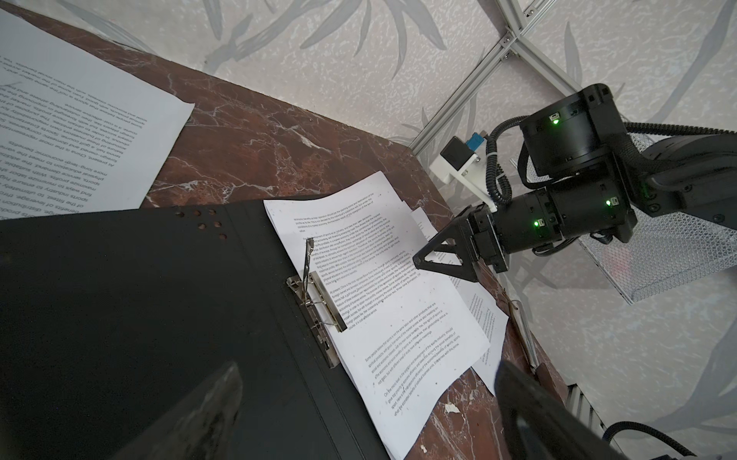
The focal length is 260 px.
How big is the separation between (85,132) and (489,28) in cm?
78.8

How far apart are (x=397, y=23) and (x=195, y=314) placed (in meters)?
0.59

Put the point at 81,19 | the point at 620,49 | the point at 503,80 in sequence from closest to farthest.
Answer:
the point at 81,19, the point at 620,49, the point at 503,80

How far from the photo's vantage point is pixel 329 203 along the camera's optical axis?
40.6cm

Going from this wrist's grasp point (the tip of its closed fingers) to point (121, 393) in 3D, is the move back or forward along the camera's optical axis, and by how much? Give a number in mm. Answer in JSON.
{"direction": "forward", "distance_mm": 73}

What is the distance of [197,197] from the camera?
28.0cm

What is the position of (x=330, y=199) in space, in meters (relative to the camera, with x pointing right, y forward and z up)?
(-0.059, 0.415, 0.044)

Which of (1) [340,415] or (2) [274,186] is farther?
(2) [274,186]

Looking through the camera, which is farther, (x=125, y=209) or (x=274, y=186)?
(x=274, y=186)

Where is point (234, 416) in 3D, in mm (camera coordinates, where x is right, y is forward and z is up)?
(-47, 92, -63)

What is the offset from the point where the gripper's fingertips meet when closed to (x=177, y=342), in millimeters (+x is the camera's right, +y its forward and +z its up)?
(-146, 105, -31)

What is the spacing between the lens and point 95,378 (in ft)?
0.54

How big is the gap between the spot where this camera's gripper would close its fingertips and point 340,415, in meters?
0.19

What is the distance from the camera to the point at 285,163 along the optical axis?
0.40m

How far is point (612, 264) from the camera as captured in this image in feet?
1.58

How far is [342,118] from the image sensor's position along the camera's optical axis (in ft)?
2.13

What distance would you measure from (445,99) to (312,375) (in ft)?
2.54

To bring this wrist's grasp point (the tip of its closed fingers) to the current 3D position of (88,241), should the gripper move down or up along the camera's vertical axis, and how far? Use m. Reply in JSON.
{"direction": "up", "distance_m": 0.042}

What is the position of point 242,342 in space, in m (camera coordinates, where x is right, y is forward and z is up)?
(-0.109, 0.227, -0.093)

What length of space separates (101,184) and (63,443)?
18.4 centimetres

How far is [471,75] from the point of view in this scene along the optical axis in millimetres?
727

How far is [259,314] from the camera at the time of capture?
0.816 feet

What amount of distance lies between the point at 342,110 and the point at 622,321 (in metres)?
0.76

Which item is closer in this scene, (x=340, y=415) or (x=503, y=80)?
(x=340, y=415)

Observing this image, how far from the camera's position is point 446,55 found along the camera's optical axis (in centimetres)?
64.5

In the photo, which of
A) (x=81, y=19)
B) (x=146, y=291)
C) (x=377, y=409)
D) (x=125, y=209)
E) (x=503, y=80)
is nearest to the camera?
(x=146, y=291)

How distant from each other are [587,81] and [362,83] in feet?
1.67
